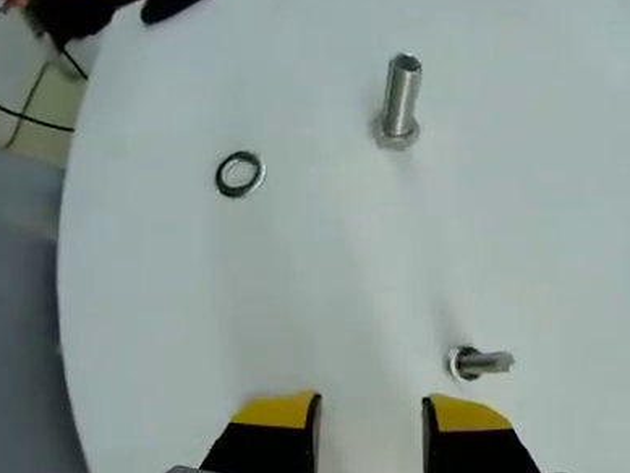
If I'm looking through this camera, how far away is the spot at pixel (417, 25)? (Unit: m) 0.279 metres.
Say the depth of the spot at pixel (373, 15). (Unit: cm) 28.9 centimetres.
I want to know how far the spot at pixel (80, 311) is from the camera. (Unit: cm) 20.4 centimetres.
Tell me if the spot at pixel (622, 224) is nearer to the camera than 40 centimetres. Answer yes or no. Yes.
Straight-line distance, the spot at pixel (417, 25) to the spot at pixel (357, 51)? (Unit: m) 0.077 metres.
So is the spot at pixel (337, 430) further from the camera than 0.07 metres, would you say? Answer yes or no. Yes.
